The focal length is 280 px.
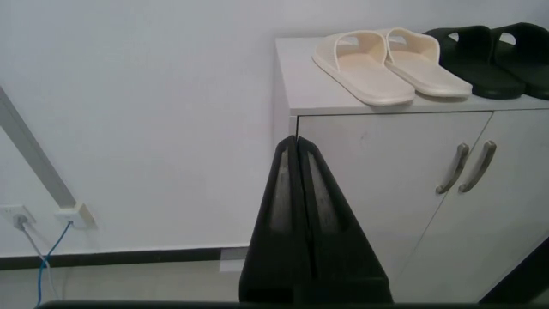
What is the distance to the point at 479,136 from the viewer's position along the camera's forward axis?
1.097ft

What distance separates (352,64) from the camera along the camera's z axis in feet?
1.146

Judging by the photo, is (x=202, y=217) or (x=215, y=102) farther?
(x=202, y=217)

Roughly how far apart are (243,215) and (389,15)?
0.564m

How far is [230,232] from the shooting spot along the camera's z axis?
801 millimetres

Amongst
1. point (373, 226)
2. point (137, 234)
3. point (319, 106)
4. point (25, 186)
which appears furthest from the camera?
point (137, 234)

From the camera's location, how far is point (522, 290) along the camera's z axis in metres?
0.628

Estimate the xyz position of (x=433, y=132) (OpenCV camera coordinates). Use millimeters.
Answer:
(187, -29, 322)

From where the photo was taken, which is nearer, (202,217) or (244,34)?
(244,34)

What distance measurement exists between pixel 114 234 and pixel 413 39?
829mm

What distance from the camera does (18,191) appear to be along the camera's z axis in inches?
25.66

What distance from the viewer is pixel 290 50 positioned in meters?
0.426

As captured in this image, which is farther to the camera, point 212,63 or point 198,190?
point 198,190

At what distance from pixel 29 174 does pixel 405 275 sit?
83.0 centimetres

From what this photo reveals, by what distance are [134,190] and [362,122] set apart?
579 mm

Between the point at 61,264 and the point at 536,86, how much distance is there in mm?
1138

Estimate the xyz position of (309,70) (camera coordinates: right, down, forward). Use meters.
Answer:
(0.048, -0.111, 0.359)

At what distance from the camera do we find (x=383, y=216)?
41.5cm

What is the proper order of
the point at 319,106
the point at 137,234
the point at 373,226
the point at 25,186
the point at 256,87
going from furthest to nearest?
1. the point at 137,234
2. the point at 25,186
3. the point at 256,87
4. the point at 373,226
5. the point at 319,106

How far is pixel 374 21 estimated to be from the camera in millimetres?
490

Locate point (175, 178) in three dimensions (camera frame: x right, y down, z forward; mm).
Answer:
(-227, 48, 659)

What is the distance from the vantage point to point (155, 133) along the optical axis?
58.2cm

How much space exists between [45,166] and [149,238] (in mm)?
317
